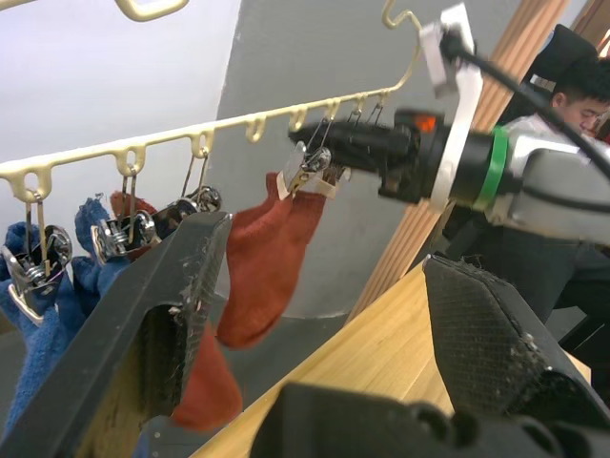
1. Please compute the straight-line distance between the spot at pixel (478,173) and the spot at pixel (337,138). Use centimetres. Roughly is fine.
9 centimetres.
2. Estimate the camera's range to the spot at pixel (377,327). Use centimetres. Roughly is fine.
53 centimetres.
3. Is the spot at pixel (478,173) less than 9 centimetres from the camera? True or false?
False.
